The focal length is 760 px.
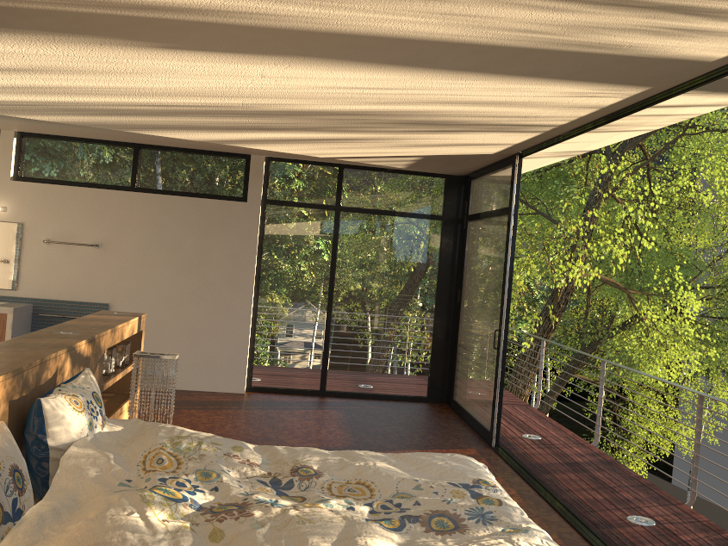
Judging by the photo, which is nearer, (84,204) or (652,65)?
(652,65)

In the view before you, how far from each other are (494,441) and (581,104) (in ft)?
10.9

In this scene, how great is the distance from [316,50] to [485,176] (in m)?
4.96

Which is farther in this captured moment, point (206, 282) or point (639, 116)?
point (206, 282)

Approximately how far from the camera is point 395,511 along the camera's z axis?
2.85 m

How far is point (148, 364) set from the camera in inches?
174

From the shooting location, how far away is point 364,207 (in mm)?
8150

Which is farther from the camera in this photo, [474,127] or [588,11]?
[474,127]

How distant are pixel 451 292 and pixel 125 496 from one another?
6014mm

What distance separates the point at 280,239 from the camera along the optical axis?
26.5 feet

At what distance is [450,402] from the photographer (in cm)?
824

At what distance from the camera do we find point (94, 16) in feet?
6.88

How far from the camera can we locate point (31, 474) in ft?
9.89

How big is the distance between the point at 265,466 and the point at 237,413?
382 centimetres

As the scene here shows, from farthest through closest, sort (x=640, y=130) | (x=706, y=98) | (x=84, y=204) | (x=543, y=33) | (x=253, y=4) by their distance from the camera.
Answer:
(x=84, y=204) → (x=640, y=130) → (x=706, y=98) → (x=543, y=33) → (x=253, y=4)

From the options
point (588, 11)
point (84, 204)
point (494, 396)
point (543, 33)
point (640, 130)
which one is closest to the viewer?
point (588, 11)

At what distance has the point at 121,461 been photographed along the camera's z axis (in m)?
3.00

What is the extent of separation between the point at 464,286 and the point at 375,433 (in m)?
2.01

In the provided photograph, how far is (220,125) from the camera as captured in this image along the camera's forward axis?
400cm

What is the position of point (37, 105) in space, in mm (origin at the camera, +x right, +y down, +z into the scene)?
(-1360, -700, 3217)

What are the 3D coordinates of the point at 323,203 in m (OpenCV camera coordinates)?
(-0.43, -0.74, 8.11)

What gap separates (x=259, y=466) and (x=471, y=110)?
212 centimetres

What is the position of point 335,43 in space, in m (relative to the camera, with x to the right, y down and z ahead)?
(-0.09, -0.76, 2.52)
